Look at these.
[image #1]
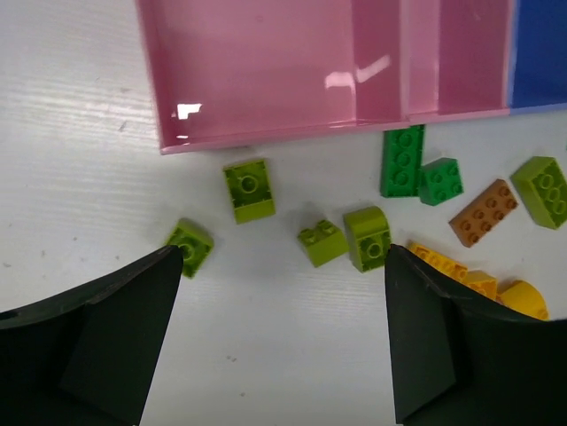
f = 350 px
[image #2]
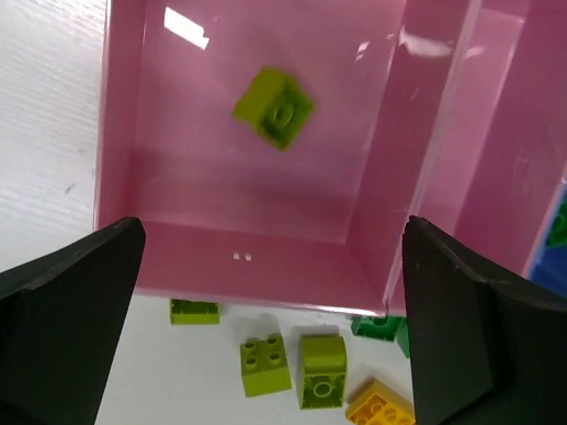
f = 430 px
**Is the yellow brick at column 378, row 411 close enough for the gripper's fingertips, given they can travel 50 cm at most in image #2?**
yep

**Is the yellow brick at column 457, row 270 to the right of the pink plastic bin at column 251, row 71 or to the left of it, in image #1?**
right

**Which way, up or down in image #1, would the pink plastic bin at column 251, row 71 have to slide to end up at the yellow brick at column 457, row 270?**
down

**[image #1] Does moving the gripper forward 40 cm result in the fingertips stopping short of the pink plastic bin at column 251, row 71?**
nope

